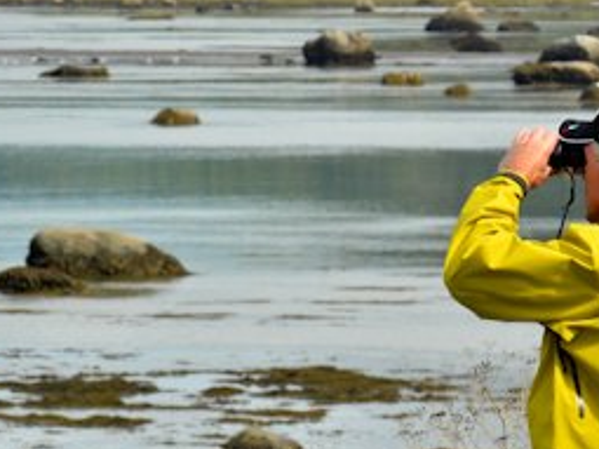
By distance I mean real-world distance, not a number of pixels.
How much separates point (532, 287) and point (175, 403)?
14.6m

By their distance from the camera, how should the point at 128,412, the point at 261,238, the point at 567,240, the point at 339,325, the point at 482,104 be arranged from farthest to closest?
the point at 482,104
the point at 261,238
the point at 339,325
the point at 128,412
the point at 567,240

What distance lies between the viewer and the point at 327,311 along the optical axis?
27788 millimetres

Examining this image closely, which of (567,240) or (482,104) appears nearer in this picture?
(567,240)

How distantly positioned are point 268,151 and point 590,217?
138 ft

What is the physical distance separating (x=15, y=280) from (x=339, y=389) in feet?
24.6

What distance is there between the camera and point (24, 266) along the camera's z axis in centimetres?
3020

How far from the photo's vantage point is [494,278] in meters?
7.63

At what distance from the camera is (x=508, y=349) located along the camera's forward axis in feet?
81.8

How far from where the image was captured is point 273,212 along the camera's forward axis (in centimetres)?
3917

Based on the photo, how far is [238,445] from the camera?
19770 millimetres

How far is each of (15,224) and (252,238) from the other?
3463 millimetres

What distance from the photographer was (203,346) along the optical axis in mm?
25281

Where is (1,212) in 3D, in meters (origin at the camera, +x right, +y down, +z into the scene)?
(-3.80, -0.15, 39.14)

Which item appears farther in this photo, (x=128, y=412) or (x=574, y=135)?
(x=128, y=412)

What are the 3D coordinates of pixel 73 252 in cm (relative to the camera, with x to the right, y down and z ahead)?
(-225, 28, 3060)

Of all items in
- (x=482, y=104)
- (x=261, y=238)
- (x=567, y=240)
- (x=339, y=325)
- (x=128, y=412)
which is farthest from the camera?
(x=482, y=104)

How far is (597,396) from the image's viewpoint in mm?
7694

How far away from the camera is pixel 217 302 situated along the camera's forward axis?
28.6 metres

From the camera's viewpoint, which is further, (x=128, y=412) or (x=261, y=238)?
(x=261, y=238)

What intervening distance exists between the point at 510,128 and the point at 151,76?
22.7 meters

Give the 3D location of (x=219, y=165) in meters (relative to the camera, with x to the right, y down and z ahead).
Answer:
(-1.22, -0.90, 47.09)

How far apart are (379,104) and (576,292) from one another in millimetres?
57479
